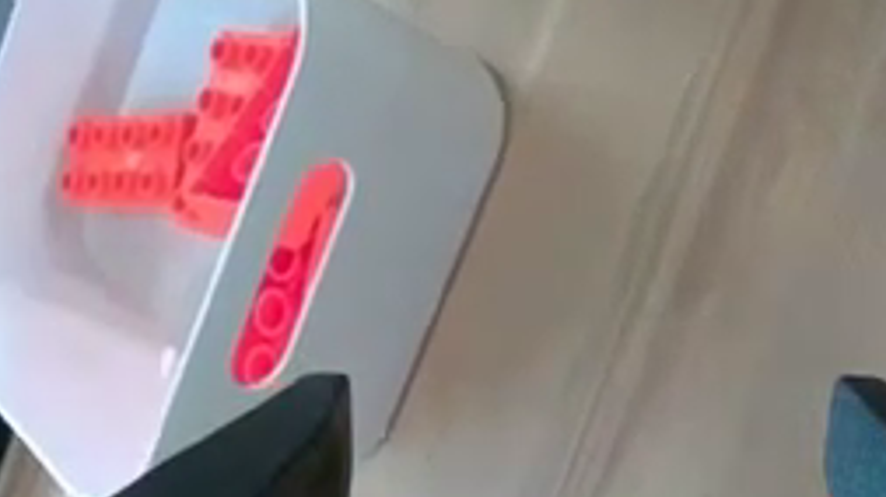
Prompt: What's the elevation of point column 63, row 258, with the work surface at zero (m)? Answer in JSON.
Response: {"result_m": 0.016}

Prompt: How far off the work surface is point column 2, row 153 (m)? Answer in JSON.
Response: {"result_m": 0.044}

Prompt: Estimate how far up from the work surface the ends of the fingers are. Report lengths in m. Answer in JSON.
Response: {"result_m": 0.137}

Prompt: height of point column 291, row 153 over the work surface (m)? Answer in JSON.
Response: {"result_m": 0.074}

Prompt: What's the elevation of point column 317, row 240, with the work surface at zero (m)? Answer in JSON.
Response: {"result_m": 0.053}

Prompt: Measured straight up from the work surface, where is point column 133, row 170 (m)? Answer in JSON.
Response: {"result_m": 0.031}

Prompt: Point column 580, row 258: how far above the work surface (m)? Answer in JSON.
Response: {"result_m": 0.000}

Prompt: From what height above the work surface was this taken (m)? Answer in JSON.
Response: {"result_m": 0.229}

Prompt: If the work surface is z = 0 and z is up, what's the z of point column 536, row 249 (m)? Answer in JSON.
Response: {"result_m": 0.000}

